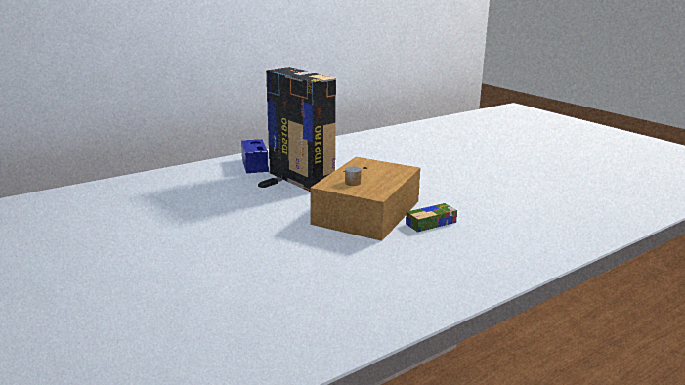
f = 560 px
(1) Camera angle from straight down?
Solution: 67°.
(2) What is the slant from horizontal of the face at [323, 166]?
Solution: 90°.
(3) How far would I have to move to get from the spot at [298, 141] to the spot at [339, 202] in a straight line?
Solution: 7 inches.
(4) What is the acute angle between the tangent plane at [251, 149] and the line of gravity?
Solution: 86°.
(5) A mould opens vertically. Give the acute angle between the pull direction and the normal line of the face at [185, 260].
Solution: 0°.
